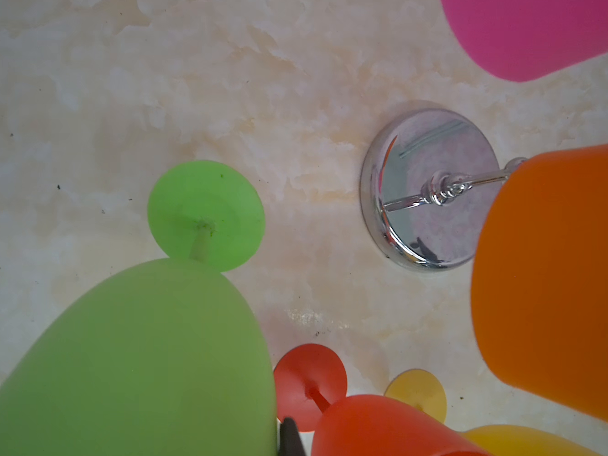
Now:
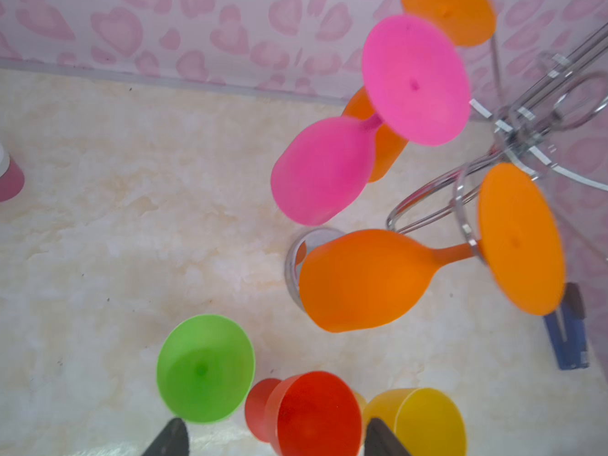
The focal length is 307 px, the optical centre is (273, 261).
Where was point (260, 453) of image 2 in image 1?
hidden
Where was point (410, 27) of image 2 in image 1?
out of view
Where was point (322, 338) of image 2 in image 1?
[401, 293]
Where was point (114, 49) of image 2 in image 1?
out of view
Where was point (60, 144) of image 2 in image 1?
out of view
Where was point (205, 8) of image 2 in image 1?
out of view
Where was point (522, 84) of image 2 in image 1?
out of view
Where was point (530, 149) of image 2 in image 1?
out of view
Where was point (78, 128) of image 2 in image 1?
out of view
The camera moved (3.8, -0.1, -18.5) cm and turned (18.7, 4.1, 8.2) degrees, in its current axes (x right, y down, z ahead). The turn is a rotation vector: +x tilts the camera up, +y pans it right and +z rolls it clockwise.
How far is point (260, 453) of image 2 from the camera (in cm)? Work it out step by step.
Same point in image 1: hidden, so can't triangulate
Estimated depth ≈ 39.8 cm
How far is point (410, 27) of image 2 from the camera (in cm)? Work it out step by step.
Same point in image 1: out of view, so can't triangulate
Estimated depth ≈ 18.1 cm
